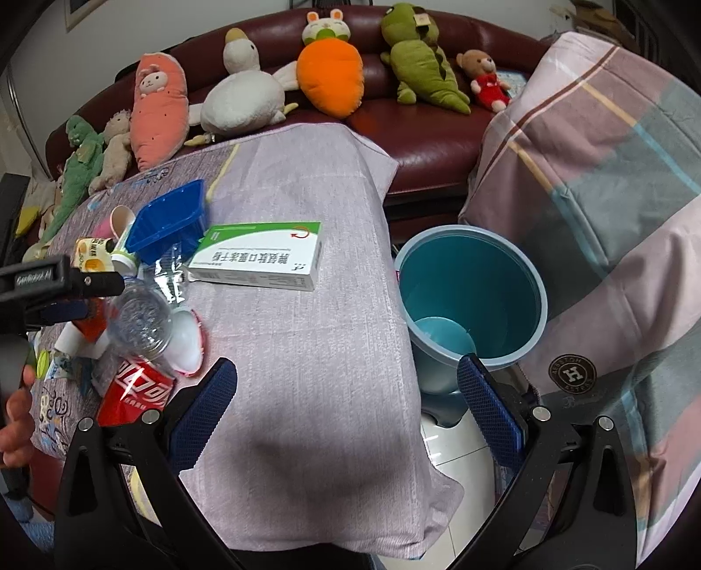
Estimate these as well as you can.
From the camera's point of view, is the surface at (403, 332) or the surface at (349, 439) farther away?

surface at (403, 332)

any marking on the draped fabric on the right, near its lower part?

Yes, there's a dark round badge with a letter H in it.

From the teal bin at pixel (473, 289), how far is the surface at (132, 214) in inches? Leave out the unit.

25.7

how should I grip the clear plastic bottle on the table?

Close the jaws gently around its body, since thin plastic can crush or slip.

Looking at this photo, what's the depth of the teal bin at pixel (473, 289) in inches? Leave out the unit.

18.5

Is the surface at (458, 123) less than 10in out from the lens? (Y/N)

N

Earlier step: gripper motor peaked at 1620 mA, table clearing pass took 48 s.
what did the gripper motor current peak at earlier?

It peaked at 1620 mA.

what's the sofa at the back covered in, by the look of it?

Dark red leather or faux leather

